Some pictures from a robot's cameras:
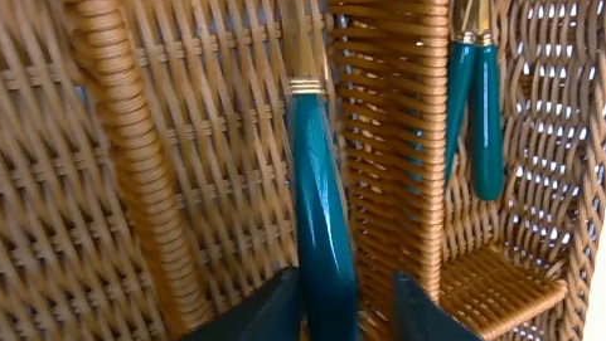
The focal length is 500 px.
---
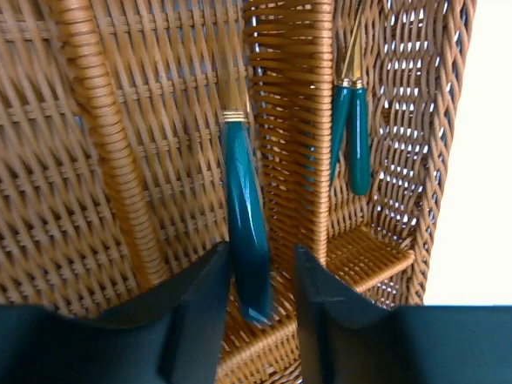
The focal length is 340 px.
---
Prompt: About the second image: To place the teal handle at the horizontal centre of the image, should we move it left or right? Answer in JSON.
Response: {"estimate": "left"}

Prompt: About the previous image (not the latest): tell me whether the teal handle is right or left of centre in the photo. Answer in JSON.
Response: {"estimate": "right"}

